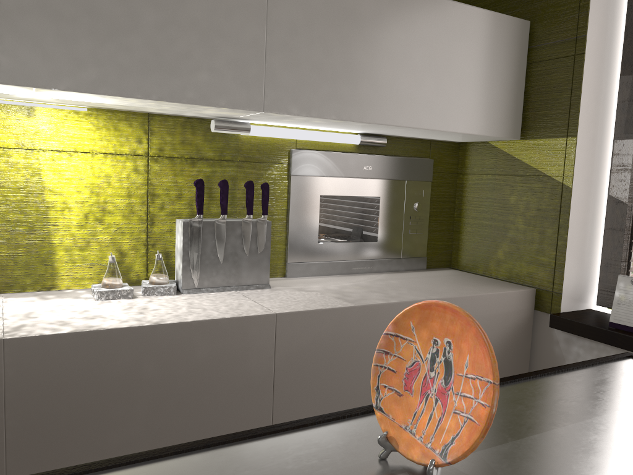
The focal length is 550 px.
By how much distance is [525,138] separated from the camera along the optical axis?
81.4 inches

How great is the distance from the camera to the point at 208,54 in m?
1.44

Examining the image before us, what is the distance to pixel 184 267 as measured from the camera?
5.48 ft

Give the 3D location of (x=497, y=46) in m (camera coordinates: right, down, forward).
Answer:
(0.65, -0.68, 1.95)

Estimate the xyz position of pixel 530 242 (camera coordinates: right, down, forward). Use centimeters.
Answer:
(80, 2, 205)

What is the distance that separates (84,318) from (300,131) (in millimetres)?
970

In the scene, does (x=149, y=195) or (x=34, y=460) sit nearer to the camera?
(x=34, y=460)

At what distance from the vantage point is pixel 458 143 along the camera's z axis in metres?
2.36

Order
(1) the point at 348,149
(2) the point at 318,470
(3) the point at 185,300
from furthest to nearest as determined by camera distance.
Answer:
(1) the point at 348,149 > (3) the point at 185,300 > (2) the point at 318,470

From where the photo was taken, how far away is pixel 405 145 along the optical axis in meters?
2.22

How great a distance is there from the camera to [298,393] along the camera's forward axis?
1.55 meters

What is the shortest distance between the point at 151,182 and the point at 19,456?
33.6 inches

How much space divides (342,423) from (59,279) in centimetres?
121

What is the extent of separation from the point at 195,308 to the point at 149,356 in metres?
0.21

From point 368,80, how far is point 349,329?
0.76m

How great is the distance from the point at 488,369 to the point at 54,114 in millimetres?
1462

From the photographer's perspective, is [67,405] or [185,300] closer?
[67,405]

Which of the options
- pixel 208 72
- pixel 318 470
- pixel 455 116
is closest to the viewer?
pixel 318 470

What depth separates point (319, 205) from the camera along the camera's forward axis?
2039 millimetres

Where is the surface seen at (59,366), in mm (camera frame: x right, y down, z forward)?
(-577, 289, 1231)

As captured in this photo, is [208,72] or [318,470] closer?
[318,470]

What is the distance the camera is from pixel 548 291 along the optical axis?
1994mm

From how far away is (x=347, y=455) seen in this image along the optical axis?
25.7 inches
